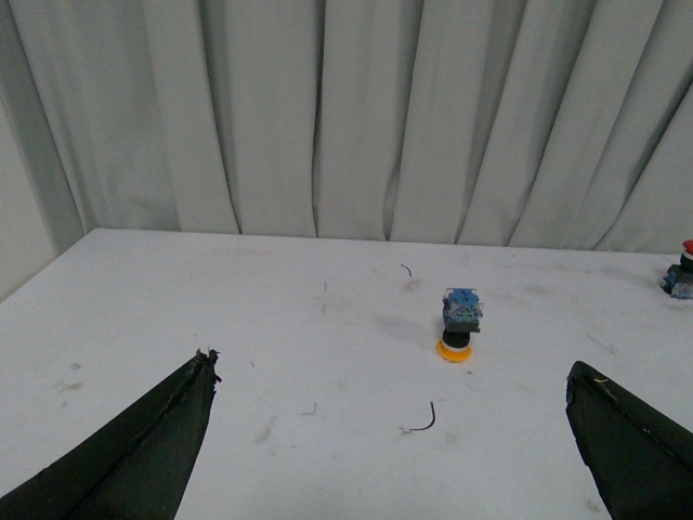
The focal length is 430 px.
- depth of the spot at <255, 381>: 44.0 centimeters
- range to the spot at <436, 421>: 40.6 centimeters
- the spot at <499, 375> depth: 46.2 centimeters
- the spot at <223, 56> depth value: 54.6 centimeters
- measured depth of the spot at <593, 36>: 51.1 centimeters
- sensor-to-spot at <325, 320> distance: 53.3 centimeters
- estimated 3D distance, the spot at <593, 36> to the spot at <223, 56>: 45.4 centimeters
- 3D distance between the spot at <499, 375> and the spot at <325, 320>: 21.0 centimeters
